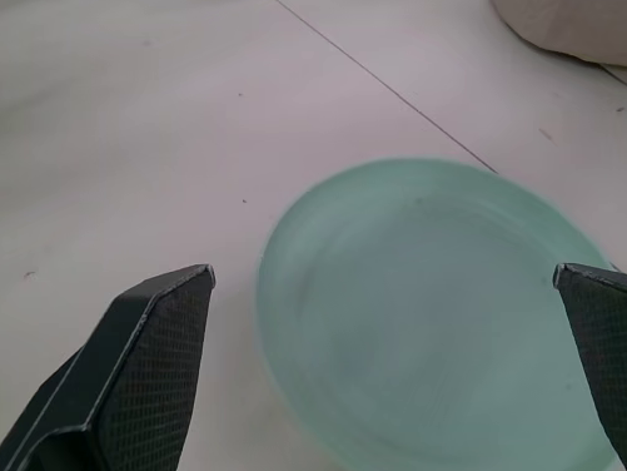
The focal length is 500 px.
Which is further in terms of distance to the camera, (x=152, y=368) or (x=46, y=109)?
(x=46, y=109)

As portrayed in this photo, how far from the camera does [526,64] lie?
437 mm

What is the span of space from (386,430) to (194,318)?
0.157 metres

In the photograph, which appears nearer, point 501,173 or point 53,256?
point 53,256

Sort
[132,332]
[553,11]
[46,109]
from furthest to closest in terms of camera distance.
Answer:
[553,11] → [46,109] → [132,332]

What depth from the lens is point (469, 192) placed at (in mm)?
310

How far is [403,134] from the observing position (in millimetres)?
366

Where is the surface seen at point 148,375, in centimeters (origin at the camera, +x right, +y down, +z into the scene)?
(-2.3, 2.0, 6.9)

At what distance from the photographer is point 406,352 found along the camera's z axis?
0.248m

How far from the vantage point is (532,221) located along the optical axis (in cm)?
30.1

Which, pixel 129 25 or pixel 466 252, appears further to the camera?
pixel 129 25

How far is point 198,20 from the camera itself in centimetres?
42.6

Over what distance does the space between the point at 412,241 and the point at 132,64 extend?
0.832ft

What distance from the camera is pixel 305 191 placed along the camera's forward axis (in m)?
0.295

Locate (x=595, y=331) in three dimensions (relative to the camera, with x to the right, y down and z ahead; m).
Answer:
(0.051, 0.017, 0.088)

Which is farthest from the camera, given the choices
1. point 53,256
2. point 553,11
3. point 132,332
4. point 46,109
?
point 553,11

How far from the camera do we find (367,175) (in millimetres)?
309

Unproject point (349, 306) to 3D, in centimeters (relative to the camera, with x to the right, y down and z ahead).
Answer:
(1.9, 3.7, 26.0)

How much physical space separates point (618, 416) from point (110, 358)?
80mm

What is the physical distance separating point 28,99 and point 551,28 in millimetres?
412

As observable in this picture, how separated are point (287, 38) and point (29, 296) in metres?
0.293

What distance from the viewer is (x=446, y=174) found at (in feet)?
1.022
